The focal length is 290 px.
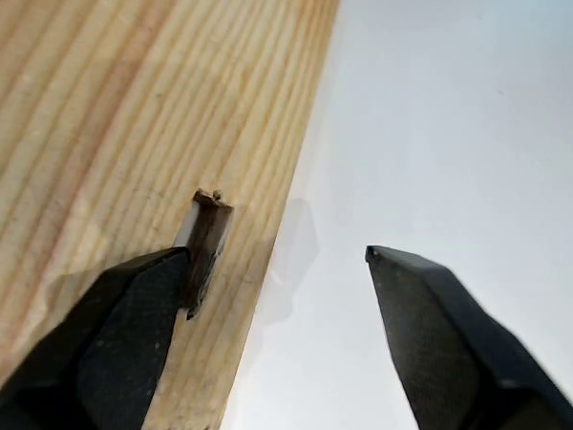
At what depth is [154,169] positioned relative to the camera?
99 mm

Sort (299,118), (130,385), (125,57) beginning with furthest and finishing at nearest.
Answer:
(299,118) → (125,57) → (130,385)

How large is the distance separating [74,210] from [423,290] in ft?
0.31

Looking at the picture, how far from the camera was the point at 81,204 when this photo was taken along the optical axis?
3.33 inches

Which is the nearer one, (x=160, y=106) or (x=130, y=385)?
(x=130, y=385)

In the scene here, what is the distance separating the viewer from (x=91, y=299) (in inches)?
2.54

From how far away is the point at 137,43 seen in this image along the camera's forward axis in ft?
0.33

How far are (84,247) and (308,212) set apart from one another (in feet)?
0.29

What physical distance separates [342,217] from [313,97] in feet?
0.20

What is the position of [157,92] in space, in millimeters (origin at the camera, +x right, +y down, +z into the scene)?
(-44, -42, 103)

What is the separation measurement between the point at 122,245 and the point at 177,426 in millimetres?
63

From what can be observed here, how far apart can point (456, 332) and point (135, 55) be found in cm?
12.1

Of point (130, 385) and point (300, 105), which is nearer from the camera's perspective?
point (130, 385)

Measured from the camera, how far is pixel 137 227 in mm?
93

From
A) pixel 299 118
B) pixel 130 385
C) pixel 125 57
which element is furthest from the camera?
pixel 299 118

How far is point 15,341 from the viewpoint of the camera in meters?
0.07

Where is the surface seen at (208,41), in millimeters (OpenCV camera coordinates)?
(-30, -66, 118)

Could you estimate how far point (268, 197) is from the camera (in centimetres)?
12.6

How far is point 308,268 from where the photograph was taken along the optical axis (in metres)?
0.13

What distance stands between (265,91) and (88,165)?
0.08 metres

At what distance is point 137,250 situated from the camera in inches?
3.62

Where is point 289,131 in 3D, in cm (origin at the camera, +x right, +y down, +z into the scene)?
(0.2, -3.9, 13.8)
